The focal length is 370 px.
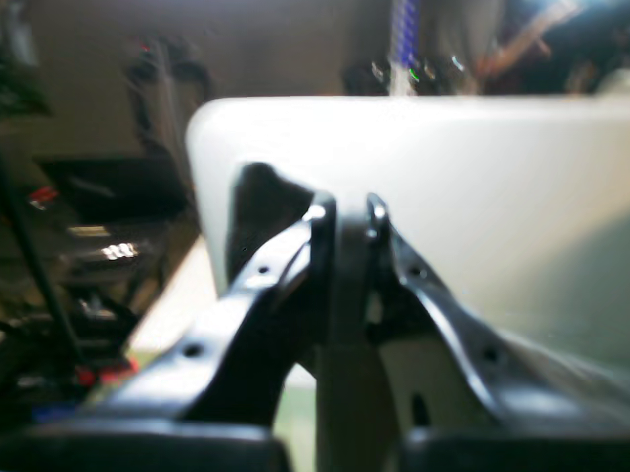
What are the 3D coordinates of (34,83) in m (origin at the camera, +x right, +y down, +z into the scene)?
(-2.192, -1.202, 3.006)

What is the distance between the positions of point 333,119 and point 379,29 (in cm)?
255.9

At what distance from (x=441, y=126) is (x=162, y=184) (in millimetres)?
814

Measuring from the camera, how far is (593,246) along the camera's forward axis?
516mm

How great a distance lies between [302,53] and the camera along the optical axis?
2.705m

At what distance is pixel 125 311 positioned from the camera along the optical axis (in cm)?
85.6

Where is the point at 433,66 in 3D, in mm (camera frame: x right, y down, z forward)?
(400, -568, 1202)

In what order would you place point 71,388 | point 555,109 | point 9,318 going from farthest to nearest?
point 9,318, point 71,388, point 555,109

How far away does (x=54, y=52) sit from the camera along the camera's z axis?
2.891 m

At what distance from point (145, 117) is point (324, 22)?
1713mm

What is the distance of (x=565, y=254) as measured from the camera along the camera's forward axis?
0.526m

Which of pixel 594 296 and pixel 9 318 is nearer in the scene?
pixel 594 296

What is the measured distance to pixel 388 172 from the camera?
0.495 metres

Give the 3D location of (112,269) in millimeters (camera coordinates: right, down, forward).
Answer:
(-444, 74, 838)

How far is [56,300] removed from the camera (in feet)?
1.919

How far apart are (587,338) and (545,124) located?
0.388m

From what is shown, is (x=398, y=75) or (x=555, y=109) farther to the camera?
(x=398, y=75)

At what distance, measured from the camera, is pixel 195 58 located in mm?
1437

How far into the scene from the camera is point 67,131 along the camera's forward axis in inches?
122.54

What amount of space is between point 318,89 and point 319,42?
0.320m

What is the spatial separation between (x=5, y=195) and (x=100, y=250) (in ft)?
1.280

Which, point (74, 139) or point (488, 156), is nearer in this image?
point (488, 156)

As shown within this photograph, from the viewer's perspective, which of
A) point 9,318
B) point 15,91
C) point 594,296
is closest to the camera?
point 594,296
